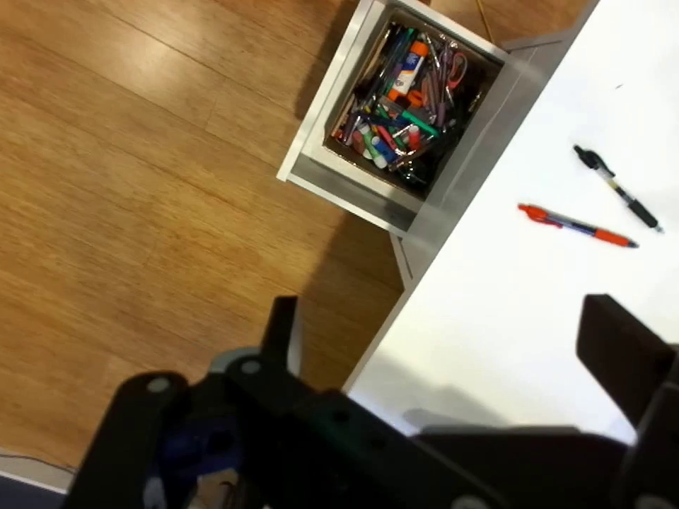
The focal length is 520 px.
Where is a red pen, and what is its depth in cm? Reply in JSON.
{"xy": [537, 213], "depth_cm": 54.9}
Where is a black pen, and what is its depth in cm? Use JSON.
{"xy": [588, 156], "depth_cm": 52.9}
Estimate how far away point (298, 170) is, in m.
0.835
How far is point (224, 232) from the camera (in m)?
1.325
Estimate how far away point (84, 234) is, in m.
1.325
